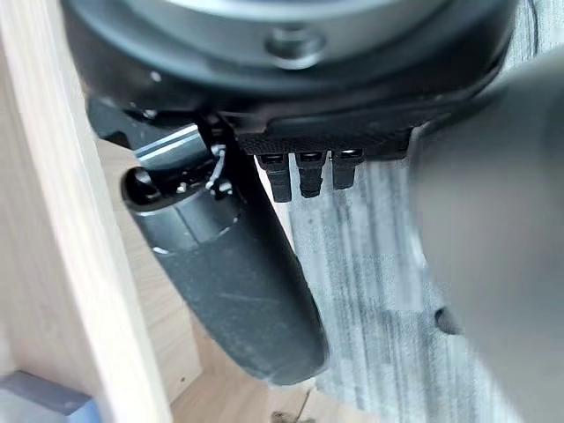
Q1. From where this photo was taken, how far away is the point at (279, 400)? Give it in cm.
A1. roughly 64.8 cm

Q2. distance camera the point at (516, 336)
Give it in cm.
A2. roughly 8.5 cm

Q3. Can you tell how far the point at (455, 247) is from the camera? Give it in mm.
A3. roughly 98 mm

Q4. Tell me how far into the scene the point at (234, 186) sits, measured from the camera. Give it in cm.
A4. roughly 5.8 cm

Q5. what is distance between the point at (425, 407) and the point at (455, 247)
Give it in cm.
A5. roughly 74.4 cm

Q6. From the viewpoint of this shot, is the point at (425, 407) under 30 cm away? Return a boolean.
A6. false

